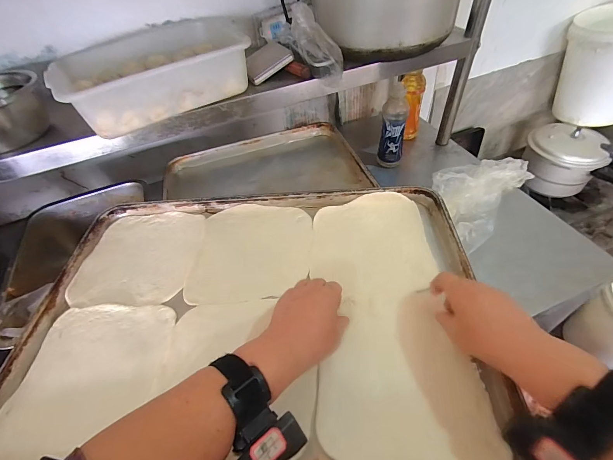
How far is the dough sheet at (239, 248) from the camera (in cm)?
50.0
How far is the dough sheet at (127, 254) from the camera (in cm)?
52.1
